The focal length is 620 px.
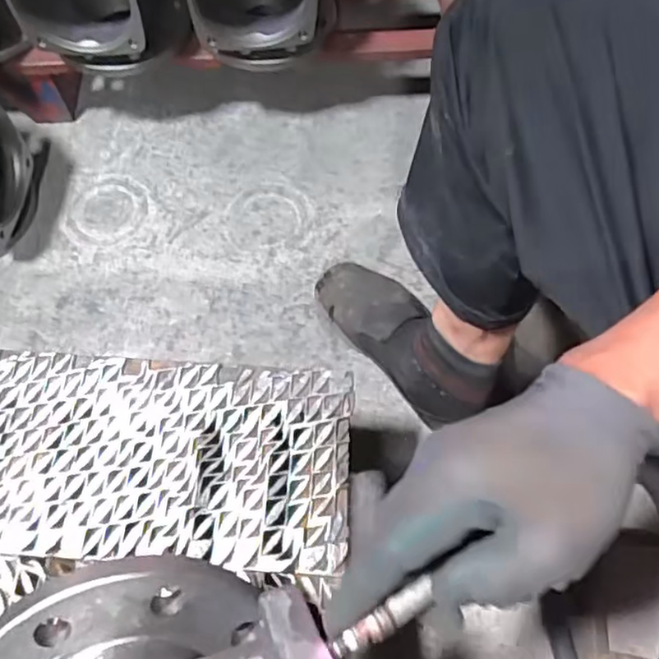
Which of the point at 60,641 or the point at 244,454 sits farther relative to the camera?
the point at 244,454

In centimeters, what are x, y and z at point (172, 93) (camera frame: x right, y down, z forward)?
(-25.4, -38.0, 95.5)

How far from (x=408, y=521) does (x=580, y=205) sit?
22.3 centimetres

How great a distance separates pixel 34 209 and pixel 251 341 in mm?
368

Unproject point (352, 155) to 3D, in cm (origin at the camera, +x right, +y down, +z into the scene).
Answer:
(3.4, -26.1, 90.9)

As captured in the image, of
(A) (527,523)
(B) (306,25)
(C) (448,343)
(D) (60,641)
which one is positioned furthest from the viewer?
(B) (306,25)

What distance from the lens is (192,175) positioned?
0.886 m

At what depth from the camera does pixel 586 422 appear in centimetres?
30.3

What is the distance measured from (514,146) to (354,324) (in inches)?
14.94

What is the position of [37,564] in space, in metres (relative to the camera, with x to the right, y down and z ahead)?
(-0.228, 0.182, 0.497)

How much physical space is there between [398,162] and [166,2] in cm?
40.4

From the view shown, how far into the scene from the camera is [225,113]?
3.117 feet

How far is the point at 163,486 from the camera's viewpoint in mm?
519

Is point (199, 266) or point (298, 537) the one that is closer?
point (298, 537)

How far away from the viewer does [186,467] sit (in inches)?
20.69

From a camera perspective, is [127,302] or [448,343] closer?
[448,343]

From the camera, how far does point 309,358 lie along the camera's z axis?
78.3 cm

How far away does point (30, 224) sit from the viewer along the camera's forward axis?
2.749ft

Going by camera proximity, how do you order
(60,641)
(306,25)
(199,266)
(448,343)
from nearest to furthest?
(60,641), (448,343), (306,25), (199,266)

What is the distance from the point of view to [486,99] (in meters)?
0.387

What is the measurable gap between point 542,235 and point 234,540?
327 millimetres

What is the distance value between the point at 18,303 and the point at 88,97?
0.369 m

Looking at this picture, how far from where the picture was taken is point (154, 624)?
0.371 m
